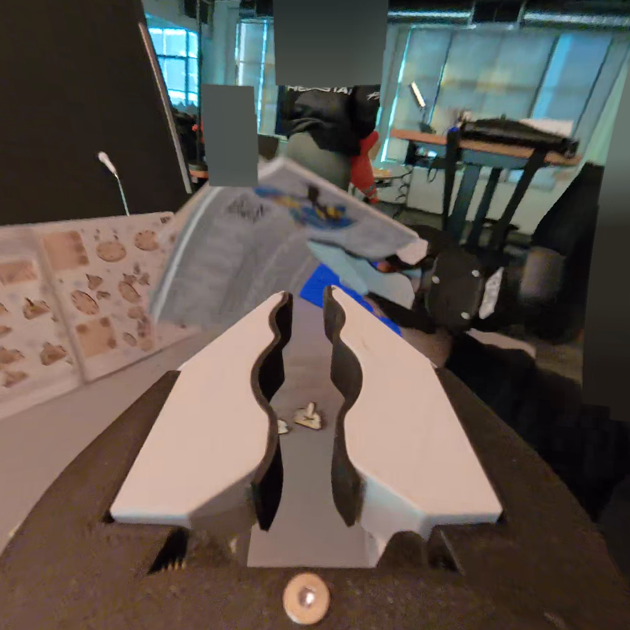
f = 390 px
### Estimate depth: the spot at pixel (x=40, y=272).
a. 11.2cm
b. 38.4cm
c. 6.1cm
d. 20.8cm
b

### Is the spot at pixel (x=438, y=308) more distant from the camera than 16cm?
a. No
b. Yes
b

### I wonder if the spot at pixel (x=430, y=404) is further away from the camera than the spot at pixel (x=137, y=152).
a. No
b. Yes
a

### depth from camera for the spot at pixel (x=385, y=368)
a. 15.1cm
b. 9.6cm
b

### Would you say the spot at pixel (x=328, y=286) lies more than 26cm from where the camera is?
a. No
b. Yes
a

